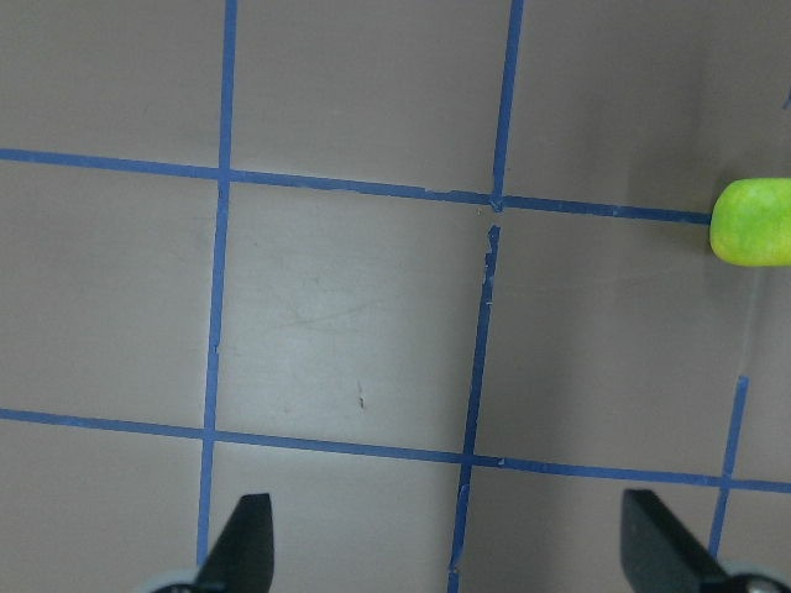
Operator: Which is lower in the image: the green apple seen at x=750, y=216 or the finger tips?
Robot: the finger tips
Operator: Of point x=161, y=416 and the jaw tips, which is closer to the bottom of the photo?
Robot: the jaw tips
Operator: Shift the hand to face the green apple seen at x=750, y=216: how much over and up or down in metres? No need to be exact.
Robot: 0.25 to the right; 0.09 up
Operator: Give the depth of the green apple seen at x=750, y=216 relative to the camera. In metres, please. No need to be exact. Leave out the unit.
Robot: 0.43
